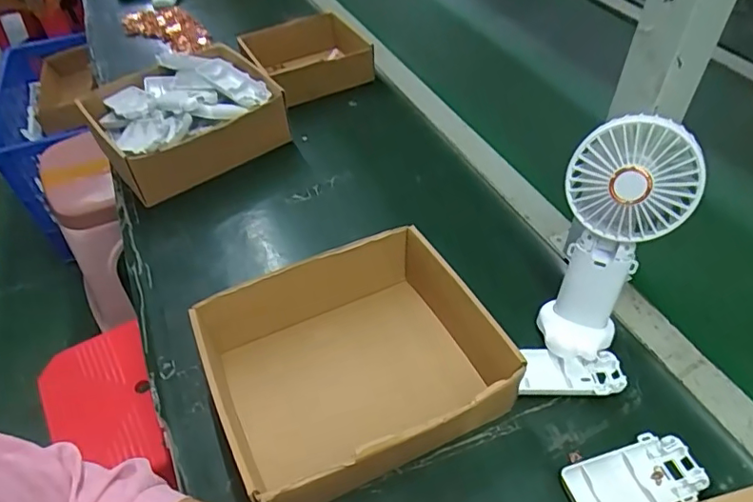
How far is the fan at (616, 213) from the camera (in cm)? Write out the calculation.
Opposite edges: (681, 124), (544, 342)
Real size ≈ 19.8 cm
Size in the image = √((681 - 544)² + (342 - 124)²) = 257 px
Focal length ≈ 530 px
Depth = focal length · real size / size in the image = 530 · 19.8 / 257 = 40.8 cm
